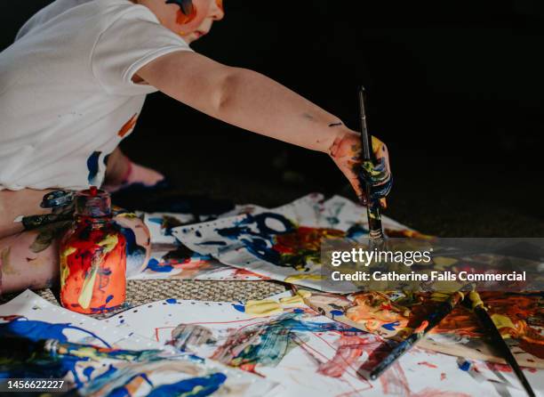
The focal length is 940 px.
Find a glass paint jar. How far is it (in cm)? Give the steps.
Position in the image: (92, 256)
Endpoints: (92, 186), (92, 312)
Size in pixels = 312 - 186 = 126 px
Real size ≈ 14.3 cm
Depth = focal length × real size / size in pixels = 940 × 14.3 / 126 = 106.7 cm
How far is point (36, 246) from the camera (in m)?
1.126
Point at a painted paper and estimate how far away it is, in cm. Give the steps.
Position in the image: (283, 237)
Endpoints: (181, 242), (412, 231)
Size in pixels = √((412 - 181)² + (242 - 231)²) = 231 px
Real size ≈ 32.7 cm
Depth = focal length × real size / size in pixels = 940 × 32.7 / 231 = 133.1 cm
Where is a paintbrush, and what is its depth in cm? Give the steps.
Position in the image: (368, 187)
Endpoints: (359, 87), (377, 244)
Size in pixels = √((377 - 359)² + (244 - 87)²) = 158 px
Real size ≈ 18.1 cm
Depth = focal length × real size / size in pixels = 940 × 18.1 / 158 = 107.7 cm
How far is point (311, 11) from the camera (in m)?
1.764
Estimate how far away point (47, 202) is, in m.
1.178
